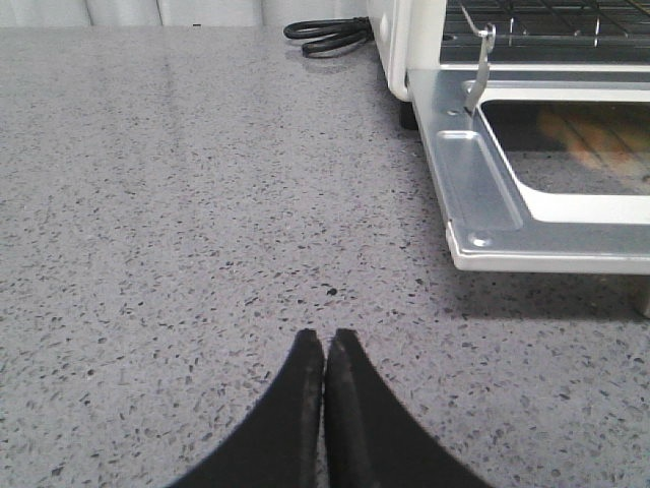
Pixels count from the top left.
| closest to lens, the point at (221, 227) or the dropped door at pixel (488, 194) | dropped door at pixel (488, 194) |
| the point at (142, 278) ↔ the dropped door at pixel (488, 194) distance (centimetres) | 14 |
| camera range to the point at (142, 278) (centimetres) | 21 |
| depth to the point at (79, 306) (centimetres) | 20 |
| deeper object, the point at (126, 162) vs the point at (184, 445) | point at (126, 162) |
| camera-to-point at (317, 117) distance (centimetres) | 35 |
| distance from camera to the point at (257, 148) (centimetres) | 31 |
